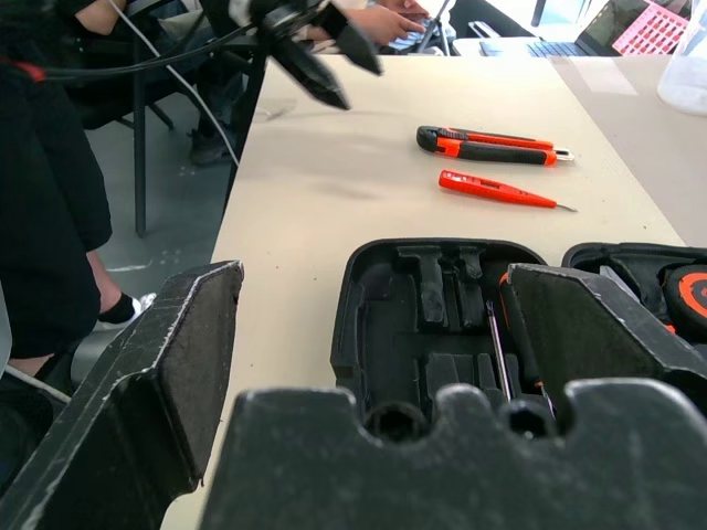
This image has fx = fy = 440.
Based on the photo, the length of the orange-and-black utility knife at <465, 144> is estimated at 6.0 inches.
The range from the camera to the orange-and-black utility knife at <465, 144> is 16.8 inches.
